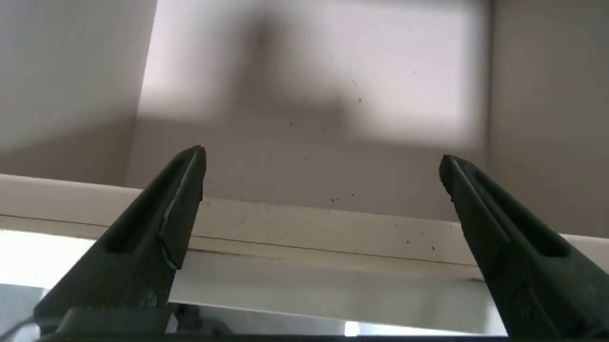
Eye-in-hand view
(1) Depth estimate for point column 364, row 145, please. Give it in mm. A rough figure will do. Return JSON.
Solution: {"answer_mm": 299}
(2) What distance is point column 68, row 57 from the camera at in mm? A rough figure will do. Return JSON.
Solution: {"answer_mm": 211}
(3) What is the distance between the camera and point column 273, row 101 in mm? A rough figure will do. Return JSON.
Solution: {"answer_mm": 309}
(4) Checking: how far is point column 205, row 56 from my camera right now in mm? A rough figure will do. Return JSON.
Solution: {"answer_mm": 313}
